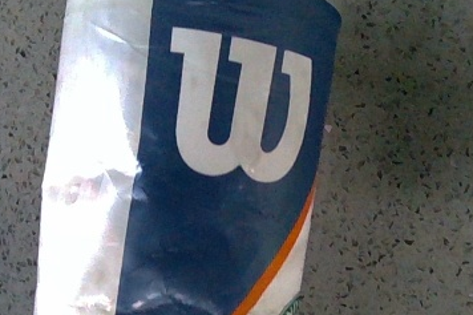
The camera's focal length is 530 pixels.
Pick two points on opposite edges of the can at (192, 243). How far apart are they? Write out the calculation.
Physical size ≈ 6.7 cm
Opposite edges: (42, 227), (303, 256)
Size in the image = √((303 - 42)² + (256 - 227)²) = 263 px
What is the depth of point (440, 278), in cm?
17.5
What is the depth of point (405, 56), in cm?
17.0
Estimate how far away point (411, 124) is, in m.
0.172
